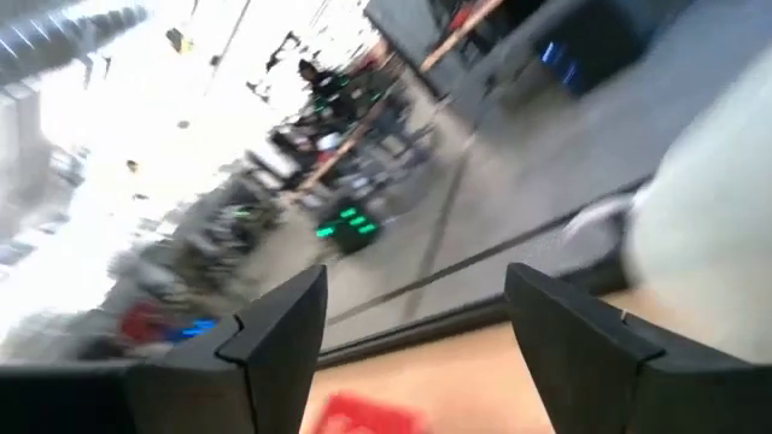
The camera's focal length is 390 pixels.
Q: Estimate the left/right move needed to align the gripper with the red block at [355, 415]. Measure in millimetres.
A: Left 38 mm
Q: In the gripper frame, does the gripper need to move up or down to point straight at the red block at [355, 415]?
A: Down
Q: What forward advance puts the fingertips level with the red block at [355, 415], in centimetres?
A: 17.3 cm
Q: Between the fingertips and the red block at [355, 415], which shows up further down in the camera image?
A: The red block at [355, 415]
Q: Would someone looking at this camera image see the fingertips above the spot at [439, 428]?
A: Yes
